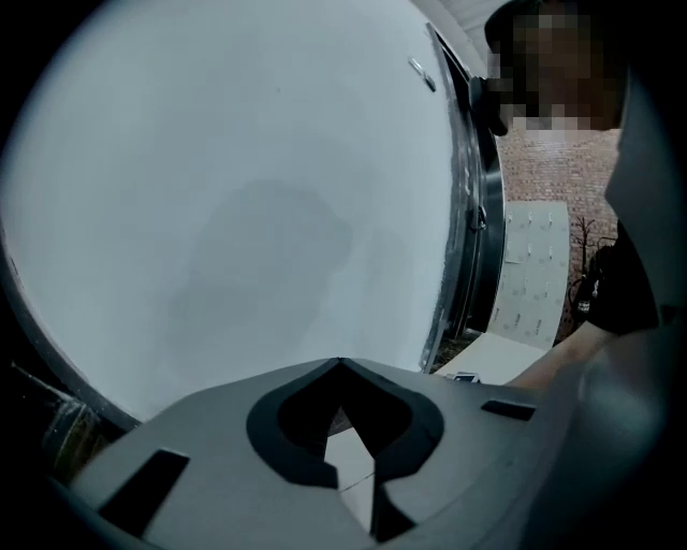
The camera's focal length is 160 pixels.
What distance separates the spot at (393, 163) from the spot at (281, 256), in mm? 315 mm
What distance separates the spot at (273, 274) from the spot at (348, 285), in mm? 129 mm
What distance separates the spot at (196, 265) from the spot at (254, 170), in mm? 142 mm
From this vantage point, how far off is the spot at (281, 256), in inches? 8.5 in
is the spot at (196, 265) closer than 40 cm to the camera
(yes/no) yes
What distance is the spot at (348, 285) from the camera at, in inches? 11.2 in
